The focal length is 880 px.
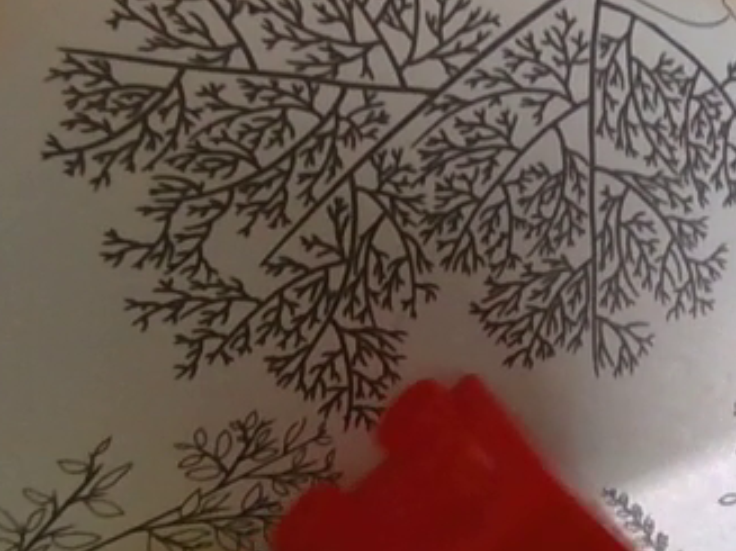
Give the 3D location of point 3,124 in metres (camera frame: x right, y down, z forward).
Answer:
(-0.035, -0.015, 0.093)

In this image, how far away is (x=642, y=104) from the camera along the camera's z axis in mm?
100

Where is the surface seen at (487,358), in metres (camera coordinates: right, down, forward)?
(0.014, 0.010, 0.104)

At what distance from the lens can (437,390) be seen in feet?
0.335

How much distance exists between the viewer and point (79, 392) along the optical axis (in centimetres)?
9.9

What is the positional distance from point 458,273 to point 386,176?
14 millimetres

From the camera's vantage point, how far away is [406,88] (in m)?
0.097

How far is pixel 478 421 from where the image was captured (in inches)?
3.75

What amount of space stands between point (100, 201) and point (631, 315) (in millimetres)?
62

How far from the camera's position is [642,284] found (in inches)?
4.11

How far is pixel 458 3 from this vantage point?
0.313ft

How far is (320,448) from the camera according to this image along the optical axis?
0.340 ft

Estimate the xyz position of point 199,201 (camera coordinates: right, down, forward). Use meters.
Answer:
(-0.017, -0.008, 0.097)

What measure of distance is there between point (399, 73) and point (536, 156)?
0.018 metres

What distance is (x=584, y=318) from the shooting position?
104mm

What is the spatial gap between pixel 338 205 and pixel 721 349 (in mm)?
52

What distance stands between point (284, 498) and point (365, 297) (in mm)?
25
